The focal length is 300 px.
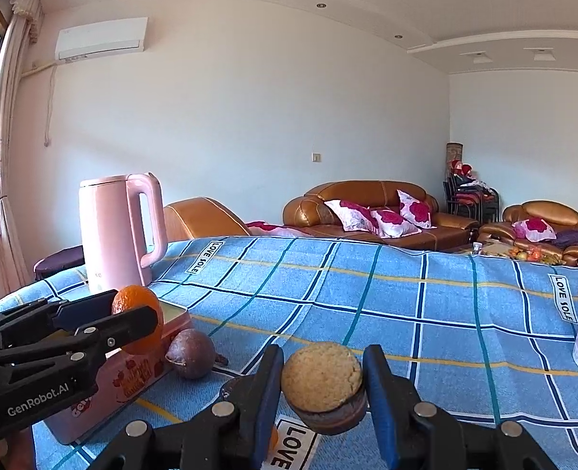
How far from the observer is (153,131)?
2.146 meters

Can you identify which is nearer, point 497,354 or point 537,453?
point 537,453

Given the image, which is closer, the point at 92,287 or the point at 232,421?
the point at 232,421

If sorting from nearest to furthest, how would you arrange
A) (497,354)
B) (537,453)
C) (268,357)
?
(537,453) < (268,357) < (497,354)

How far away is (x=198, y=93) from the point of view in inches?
89.16

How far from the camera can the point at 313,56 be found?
271.2 centimetres

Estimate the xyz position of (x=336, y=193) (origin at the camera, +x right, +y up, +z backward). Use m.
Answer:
(0.450, 0.409, -2.800)

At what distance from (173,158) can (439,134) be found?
3.667m

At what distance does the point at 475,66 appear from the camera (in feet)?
10.484

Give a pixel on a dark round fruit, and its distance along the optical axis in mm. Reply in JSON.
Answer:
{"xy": [191, 347], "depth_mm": 241}

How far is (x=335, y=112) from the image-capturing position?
295.1 centimetres

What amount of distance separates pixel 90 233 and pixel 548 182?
4381 millimetres

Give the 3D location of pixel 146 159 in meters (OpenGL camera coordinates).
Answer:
(-1.166, 0.640, -2.160)

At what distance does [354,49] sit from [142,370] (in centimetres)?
367.6

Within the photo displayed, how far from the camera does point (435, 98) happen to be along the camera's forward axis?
3.717m

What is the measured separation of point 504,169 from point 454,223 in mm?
1374

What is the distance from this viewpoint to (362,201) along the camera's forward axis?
9.376 ft

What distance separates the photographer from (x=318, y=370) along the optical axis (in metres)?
0.099
